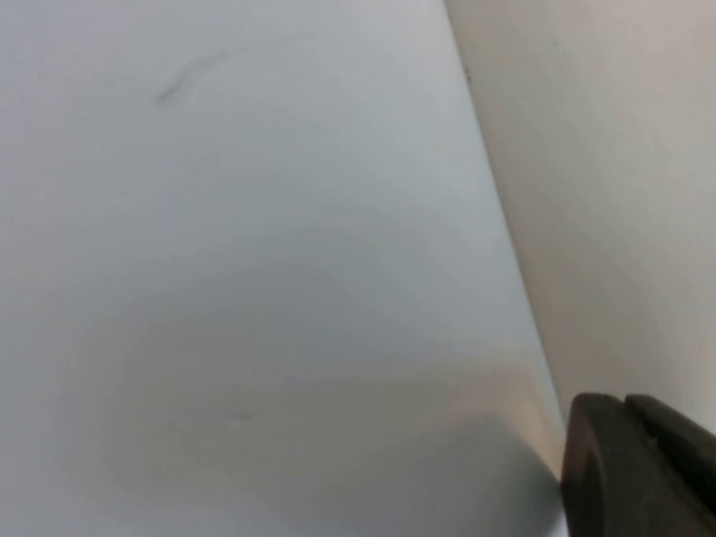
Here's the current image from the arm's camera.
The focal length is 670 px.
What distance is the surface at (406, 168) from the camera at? 16.4 centimeters.
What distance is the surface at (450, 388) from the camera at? 15.7 centimeters.
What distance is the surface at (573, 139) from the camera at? 19.6 centimeters.
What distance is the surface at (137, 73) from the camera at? 15.2 centimeters.
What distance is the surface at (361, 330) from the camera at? 15.3 centimeters.
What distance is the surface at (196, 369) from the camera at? 14.3 centimeters.
